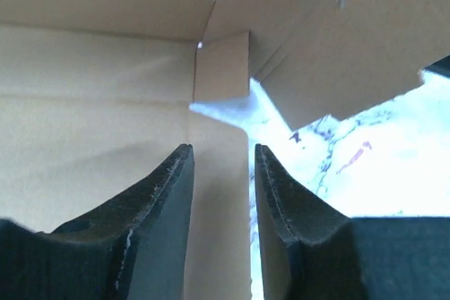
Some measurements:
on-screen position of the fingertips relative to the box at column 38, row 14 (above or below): Below
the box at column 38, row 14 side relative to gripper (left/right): Left
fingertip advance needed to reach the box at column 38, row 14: 1.7 in
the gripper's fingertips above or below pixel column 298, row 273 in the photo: Above
